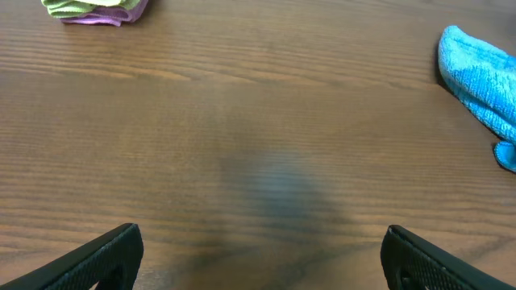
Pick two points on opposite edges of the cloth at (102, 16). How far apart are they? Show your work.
Physical size ≈ 9.2 cm
Edge pixels: (67, 22), (142, 11)
Size in pixels = sqrt((142 - 67)^2 + (22 - 11)^2) = 76 px
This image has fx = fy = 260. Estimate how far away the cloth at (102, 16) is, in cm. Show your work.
Distance from the camera = focal length * physical size / size in pixels = 260 * 9.2 / 76 = 31.5 cm
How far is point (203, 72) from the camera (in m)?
0.303
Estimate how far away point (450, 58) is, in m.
0.327
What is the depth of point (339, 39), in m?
0.373
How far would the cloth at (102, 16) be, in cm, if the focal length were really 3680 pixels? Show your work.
Distance from the camera = focal length * physical size / size in pixels = 3680 * 9.2 / 76 = 445.5 cm
